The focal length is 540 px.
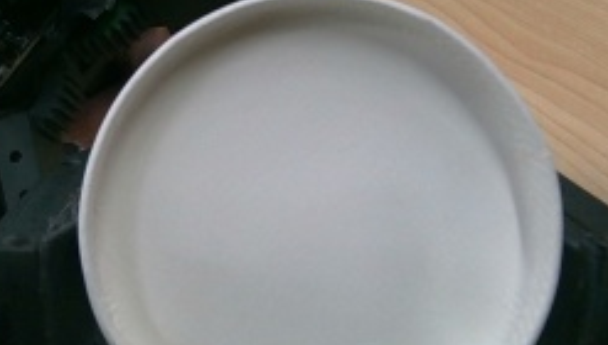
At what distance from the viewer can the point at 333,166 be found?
0.065 meters

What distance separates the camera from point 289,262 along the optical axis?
0.211 feet

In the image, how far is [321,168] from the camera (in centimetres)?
6.5

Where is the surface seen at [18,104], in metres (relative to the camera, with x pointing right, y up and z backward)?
(-0.070, 0.017, -0.124)

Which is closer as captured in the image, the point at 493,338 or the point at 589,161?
the point at 493,338

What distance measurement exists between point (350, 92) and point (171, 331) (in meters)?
0.036

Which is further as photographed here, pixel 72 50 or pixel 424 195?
pixel 72 50

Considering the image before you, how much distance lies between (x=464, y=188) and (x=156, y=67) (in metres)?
0.040

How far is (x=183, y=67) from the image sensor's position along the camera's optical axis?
6.4 cm

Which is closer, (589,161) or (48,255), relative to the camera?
(48,255)

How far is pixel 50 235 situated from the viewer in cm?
6.5

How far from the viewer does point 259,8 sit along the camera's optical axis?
0.064 metres

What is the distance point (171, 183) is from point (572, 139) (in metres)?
0.214

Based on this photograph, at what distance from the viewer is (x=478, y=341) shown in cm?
6.6

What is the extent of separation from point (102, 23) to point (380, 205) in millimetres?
95

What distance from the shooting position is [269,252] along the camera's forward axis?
6.4 cm

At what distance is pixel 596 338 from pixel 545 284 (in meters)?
0.015

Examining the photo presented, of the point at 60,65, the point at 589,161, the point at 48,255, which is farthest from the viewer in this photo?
the point at 589,161

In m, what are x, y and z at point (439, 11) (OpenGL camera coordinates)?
(0.086, 0.104, -0.352)

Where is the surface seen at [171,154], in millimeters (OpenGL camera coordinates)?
(-16, 2, -65)

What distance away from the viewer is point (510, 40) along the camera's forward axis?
11.97 inches

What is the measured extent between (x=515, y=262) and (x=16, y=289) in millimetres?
60

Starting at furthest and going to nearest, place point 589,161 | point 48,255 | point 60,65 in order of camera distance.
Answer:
1. point 589,161
2. point 60,65
3. point 48,255
